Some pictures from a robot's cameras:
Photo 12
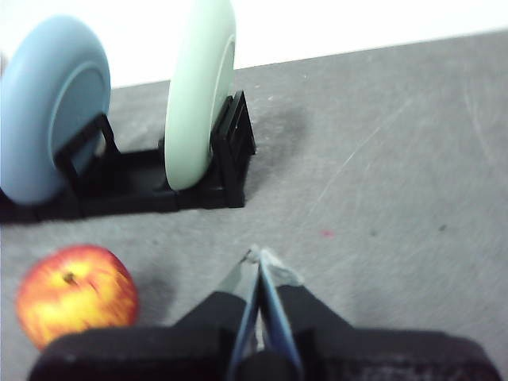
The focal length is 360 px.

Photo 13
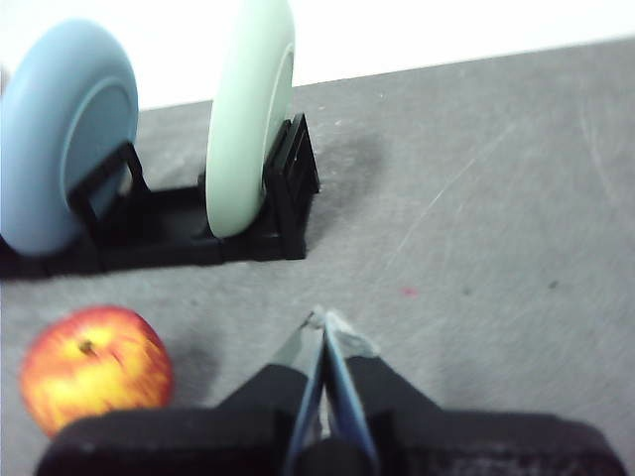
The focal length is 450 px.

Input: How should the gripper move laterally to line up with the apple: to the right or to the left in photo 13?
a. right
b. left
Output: b.
